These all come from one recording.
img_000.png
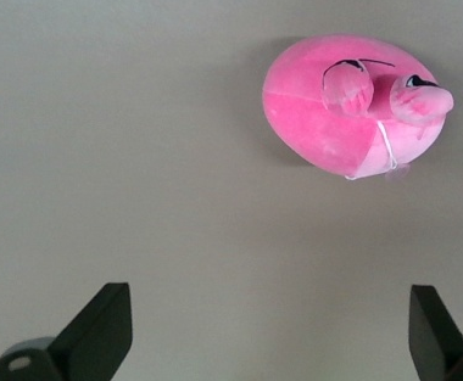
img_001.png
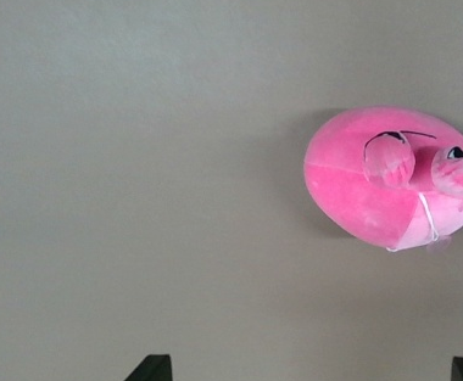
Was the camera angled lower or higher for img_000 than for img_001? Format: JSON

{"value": "lower"}

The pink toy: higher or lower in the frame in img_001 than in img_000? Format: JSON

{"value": "lower"}

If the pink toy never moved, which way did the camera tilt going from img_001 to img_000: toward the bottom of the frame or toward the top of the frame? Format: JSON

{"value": "toward the bottom of the frame"}

